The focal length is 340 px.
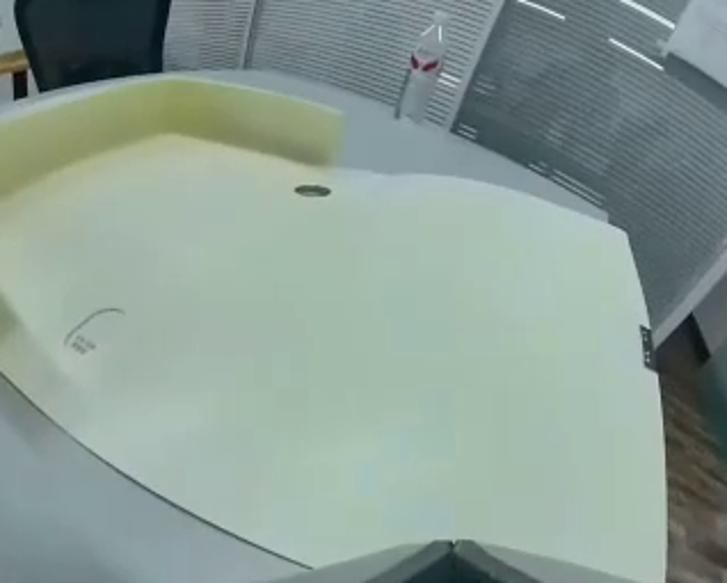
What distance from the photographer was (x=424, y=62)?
2.087 ft

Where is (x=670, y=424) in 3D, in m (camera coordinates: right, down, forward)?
(1.431, 0.567, 1.118)

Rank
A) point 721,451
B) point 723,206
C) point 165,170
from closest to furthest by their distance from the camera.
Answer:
point 165,170
point 723,206
point 721,451

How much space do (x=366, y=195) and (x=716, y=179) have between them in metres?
1.215

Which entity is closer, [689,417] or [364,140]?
[364,140]

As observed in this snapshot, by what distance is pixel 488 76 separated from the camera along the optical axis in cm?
108.9

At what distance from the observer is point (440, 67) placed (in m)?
0.650

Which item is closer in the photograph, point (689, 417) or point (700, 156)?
point (700, 156)

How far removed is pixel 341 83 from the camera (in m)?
1.386

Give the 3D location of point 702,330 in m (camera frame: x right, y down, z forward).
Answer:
(2.186, 0.128, 1.572)

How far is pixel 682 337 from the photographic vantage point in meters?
1.829

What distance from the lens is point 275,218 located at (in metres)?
0.234

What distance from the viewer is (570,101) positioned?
3.182ft

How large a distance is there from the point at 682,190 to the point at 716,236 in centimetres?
20.4

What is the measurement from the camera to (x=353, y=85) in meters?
1.365

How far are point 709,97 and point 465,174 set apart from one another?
99.2 centimetres

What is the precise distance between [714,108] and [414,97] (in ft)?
3.090

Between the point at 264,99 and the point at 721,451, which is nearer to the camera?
the point at 264,99

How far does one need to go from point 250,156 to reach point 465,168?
324 mm

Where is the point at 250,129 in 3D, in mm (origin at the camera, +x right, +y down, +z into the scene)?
(-117, -164, 355)

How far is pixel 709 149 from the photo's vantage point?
29.28 inches

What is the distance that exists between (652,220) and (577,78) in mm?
535

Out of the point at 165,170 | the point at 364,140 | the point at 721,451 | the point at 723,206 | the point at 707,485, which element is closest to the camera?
the point at 165,170
